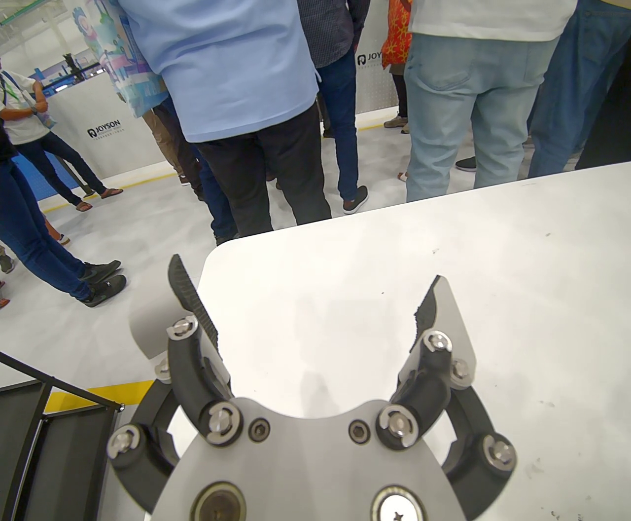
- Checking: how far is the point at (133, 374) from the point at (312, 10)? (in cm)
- approximately 171.1 cm
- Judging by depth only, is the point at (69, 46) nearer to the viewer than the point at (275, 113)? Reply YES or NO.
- NO
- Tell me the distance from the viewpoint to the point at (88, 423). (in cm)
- approximately 84.3 cm
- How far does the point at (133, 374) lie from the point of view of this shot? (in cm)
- approximately 105.2 cm
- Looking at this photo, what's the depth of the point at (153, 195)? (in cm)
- approximately 235.7 cm
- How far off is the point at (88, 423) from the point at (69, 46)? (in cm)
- approximately 313.0 cm
